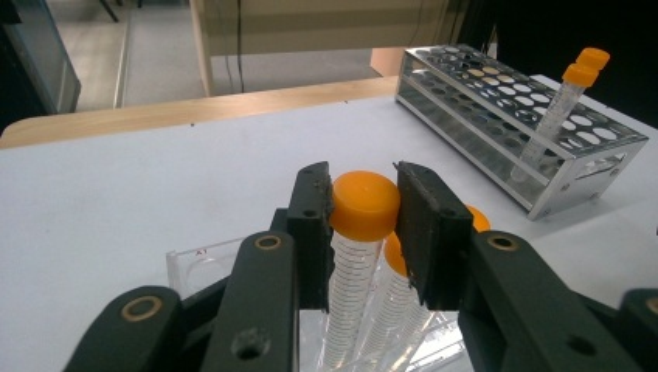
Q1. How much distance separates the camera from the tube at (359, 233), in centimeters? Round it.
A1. It's about 10 centimeters away.

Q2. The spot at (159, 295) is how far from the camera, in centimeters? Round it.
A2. 6 centimeters from the camera.

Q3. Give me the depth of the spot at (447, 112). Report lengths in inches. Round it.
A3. 15 inches from the camera.

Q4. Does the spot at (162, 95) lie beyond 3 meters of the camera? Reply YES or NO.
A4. NO.

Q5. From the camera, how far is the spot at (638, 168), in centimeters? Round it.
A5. About 39 centimeters from the camera.

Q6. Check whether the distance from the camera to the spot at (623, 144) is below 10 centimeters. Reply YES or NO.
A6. NO.

